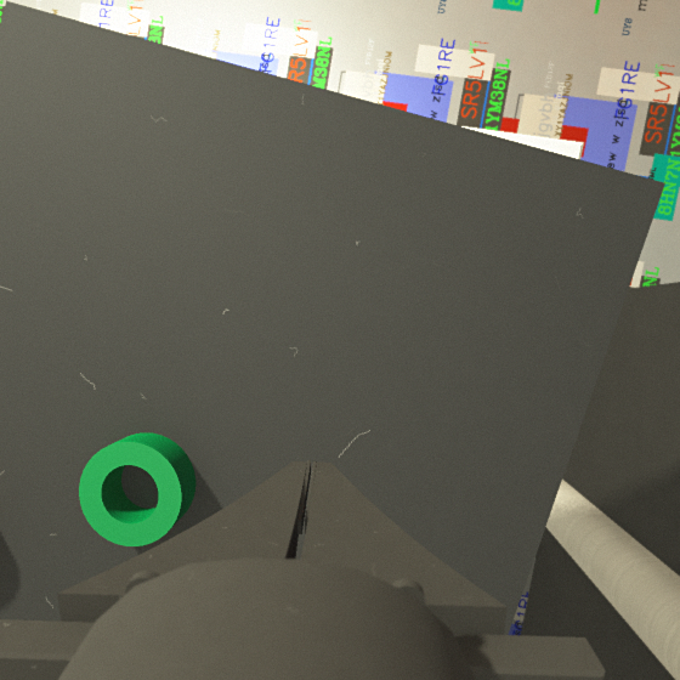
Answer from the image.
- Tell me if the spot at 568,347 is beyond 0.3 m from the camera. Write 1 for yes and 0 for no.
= 0
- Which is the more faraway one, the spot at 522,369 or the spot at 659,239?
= spot at 659,239
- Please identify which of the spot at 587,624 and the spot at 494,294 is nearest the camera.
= spot at 494,294
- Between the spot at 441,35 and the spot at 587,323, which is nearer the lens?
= spot at 587,323
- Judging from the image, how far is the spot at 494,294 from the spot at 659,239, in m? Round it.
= 0.80
